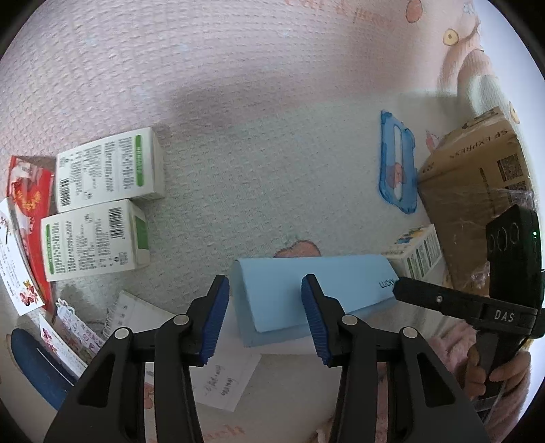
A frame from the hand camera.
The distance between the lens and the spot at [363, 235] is 0.201 metres.
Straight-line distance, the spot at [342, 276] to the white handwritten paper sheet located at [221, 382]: 0.137 metres.
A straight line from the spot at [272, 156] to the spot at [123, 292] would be 0.176 metres long.
